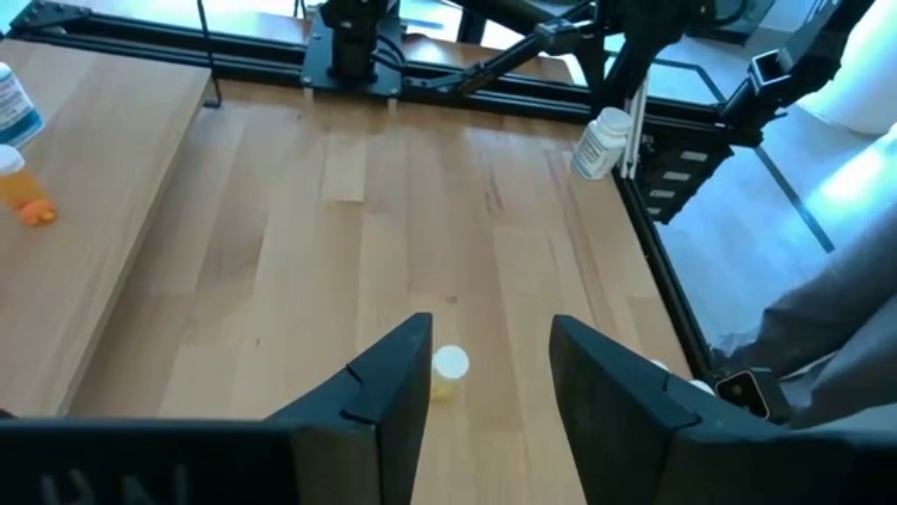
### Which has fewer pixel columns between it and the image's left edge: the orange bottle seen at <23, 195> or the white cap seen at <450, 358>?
the orange bottle

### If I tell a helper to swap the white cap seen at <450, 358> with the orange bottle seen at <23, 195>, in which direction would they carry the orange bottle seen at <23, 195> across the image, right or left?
right

